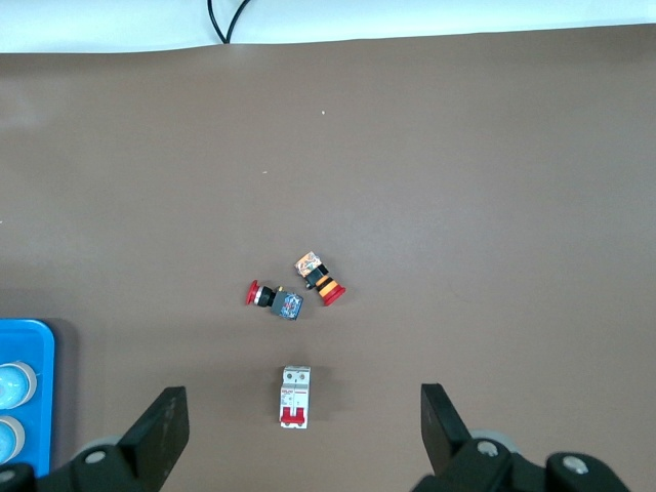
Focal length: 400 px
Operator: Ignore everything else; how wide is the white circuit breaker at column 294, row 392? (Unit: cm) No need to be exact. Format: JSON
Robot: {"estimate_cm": 4}
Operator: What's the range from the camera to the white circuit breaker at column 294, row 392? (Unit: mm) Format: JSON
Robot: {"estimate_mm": 520}
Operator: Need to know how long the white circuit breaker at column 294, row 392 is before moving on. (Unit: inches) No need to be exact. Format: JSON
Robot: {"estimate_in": 3}
